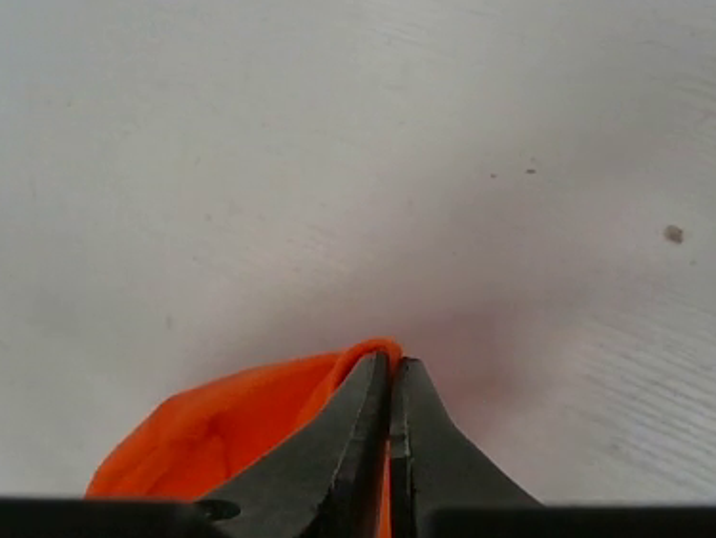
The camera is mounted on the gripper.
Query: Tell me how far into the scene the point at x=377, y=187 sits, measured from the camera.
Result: 12.2 inches
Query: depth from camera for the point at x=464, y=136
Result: 11.1 inches
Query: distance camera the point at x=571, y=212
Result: 10.4 inches
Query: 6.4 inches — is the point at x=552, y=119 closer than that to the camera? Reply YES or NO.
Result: NO
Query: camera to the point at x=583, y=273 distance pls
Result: 10.4 inches
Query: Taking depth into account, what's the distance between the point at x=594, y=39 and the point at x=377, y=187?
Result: 4.1 inches
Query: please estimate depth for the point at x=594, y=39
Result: 9.9 inches
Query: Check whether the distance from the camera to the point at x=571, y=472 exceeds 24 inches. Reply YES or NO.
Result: NO
